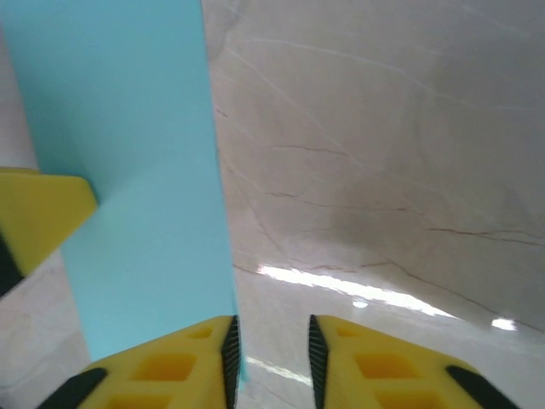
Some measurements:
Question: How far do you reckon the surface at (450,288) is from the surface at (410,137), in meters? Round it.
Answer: about 0.04 m

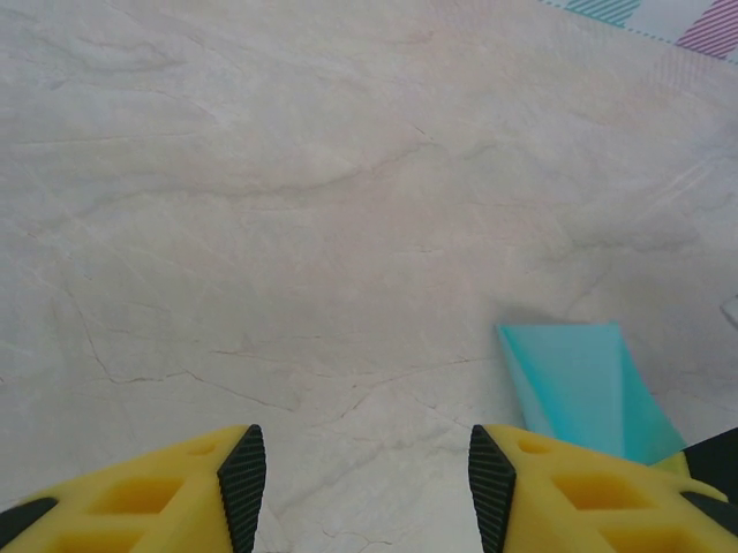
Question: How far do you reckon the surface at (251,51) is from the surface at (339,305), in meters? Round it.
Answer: about 0.22 m

